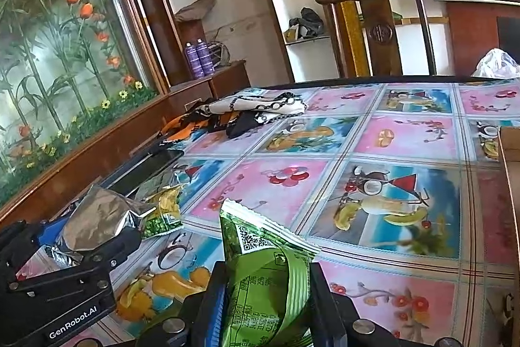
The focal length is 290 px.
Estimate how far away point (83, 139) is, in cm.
110.0
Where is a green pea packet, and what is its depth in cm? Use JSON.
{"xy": [264, 323], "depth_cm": 9.0}
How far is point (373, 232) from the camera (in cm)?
22.7
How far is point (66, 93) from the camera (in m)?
1.029
